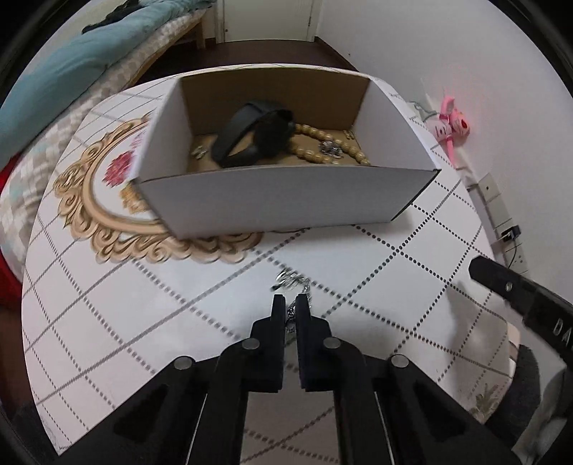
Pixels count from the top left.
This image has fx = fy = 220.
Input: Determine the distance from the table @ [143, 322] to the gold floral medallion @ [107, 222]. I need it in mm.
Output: Approximately 97 mm.
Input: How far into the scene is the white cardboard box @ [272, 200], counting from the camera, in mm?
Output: About 120 mm from the camera.
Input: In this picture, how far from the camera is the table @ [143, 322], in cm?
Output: Somewhere near 12.1 cm.
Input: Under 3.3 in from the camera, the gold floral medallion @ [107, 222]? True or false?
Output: False
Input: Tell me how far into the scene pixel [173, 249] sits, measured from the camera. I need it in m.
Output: It's roughly 0.144 m from the lens.
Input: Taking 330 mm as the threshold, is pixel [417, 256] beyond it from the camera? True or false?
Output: False
